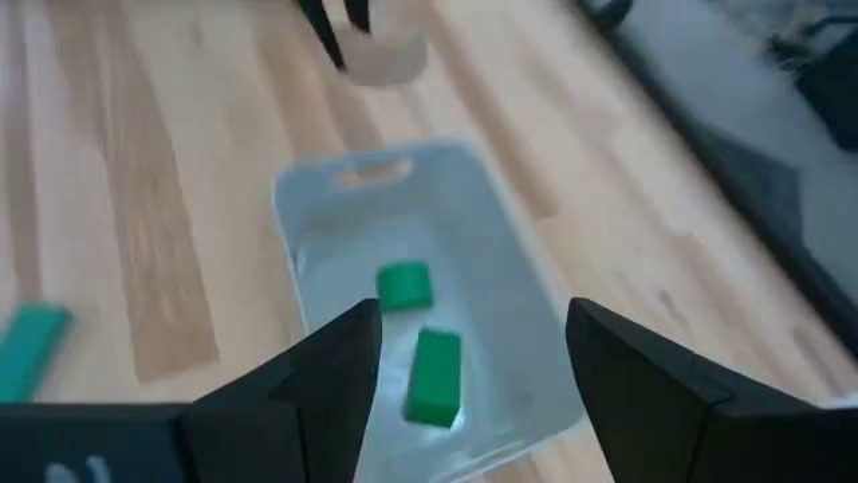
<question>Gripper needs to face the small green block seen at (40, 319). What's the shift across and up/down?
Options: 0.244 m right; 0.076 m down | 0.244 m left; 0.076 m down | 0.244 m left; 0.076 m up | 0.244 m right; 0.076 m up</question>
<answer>0.244 m left; 0.076 m down</answer>
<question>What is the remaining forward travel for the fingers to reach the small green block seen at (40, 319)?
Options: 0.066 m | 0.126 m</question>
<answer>0.126 m</answer>
